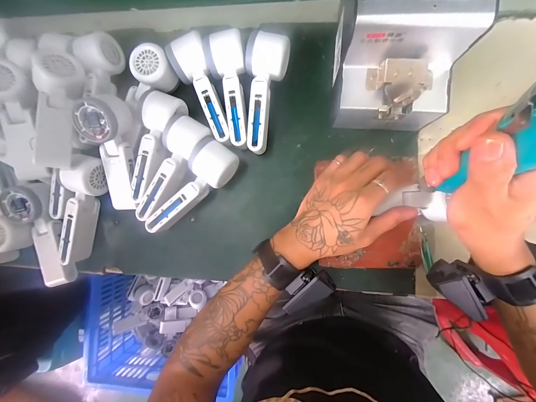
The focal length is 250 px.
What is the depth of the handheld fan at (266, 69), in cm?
35.9
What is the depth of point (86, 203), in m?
0.360
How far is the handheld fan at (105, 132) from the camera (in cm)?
36.6
